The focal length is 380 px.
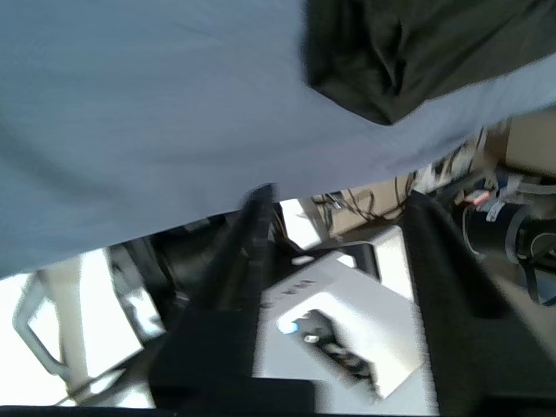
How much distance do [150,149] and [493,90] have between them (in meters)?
0.387

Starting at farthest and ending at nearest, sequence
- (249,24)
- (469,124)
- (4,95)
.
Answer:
(469,124) → (249,24) → (4,95)

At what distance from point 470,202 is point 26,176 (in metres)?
0.491

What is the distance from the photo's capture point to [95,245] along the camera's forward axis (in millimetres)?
260

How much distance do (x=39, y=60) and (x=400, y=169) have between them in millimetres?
340

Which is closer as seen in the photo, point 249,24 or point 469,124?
point 249,24

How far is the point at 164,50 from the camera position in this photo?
23.5 cm

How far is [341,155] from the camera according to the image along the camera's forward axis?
35.9 centimetres

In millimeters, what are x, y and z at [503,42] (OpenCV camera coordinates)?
(221, -163, 351)

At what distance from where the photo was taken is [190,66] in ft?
0.810

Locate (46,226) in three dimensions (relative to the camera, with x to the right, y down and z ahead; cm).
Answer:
(-13.7, 1.1, 23.2)

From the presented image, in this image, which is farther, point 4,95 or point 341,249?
point 341,249

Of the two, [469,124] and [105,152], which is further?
[469,124]

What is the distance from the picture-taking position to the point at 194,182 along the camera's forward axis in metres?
0.280

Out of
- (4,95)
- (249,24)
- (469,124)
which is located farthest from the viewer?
(469,124)

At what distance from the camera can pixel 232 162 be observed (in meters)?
0.294

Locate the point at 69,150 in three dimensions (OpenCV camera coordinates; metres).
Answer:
(-0.118, -0.033, 0.224)

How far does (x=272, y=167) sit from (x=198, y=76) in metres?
0.098

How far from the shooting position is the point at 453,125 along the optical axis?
427 millimetres

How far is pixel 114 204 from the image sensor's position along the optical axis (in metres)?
0.253

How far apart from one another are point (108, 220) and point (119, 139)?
0.055 metres

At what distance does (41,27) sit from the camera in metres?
0.198

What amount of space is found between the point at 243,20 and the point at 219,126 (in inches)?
2.87
